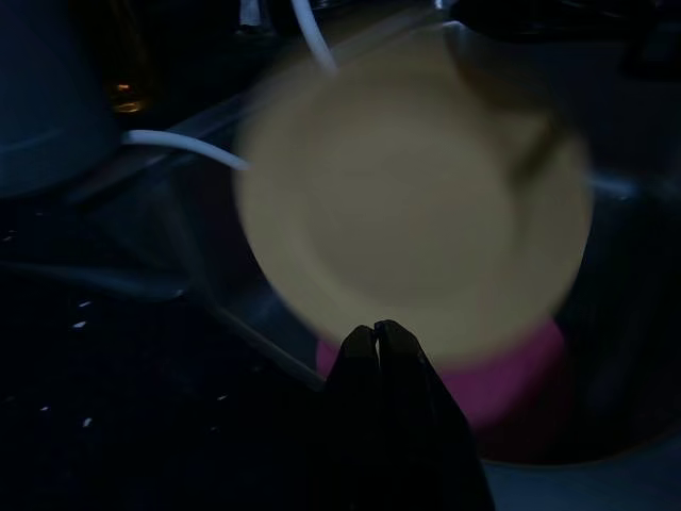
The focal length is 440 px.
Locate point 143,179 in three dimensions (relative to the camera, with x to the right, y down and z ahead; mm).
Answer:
(-148, -59, 320)

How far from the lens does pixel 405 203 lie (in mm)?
245

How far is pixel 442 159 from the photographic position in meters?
0.232

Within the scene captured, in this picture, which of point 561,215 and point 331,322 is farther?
point 331,322

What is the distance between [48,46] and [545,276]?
11.77 inches

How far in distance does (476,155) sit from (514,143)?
0.019 m

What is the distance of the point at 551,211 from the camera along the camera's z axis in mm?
208

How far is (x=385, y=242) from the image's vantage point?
0.791 feet

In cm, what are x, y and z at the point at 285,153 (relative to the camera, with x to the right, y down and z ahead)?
(-3.6, -6.5, 26.8)

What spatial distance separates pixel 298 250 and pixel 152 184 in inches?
5.01

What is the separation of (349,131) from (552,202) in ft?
0.382

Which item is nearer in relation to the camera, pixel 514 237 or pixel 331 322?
pixel 514 237

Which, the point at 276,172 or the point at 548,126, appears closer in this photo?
the point at 548,126

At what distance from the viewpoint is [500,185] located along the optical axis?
22.1cm

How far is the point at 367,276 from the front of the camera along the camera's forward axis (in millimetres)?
252

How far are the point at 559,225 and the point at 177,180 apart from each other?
267mm

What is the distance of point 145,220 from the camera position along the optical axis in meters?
0.310

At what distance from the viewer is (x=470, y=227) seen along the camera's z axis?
0.232 metres

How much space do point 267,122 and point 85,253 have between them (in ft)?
0.404

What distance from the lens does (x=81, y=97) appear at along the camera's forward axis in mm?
271

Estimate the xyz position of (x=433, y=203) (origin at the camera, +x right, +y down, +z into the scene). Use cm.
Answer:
(4.9, -3.0, 23.9)
